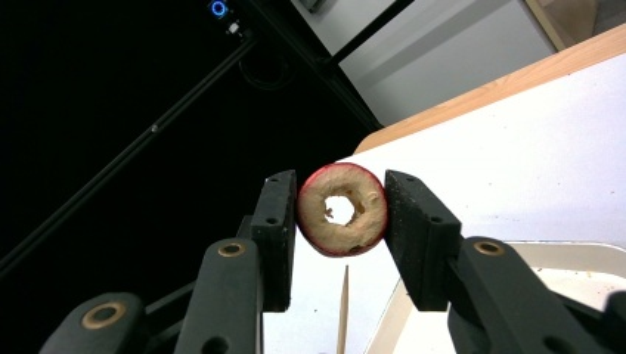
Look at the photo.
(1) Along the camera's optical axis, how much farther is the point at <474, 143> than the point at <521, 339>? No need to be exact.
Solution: 30 cm
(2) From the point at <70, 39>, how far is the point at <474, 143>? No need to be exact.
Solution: 127 cm
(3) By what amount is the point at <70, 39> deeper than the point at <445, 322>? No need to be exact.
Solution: 83 cm
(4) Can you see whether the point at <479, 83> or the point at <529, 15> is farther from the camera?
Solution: The point at <479, 83>
